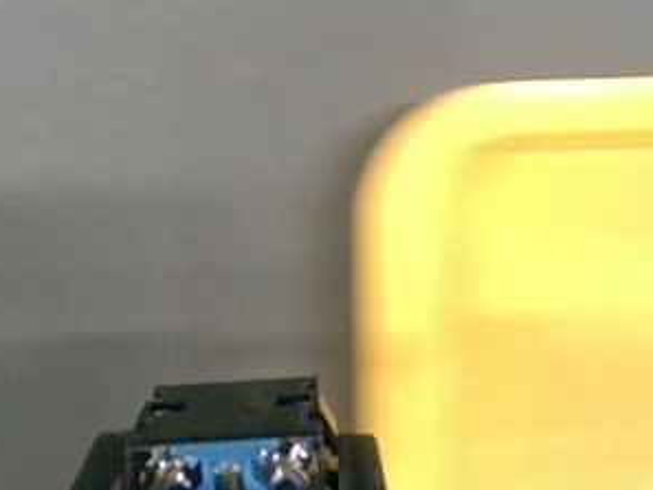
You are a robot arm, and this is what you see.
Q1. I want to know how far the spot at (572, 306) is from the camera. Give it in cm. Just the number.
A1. 27.0

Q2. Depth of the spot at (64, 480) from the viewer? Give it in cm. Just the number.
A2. 27.9

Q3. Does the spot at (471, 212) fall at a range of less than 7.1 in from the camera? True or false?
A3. False.

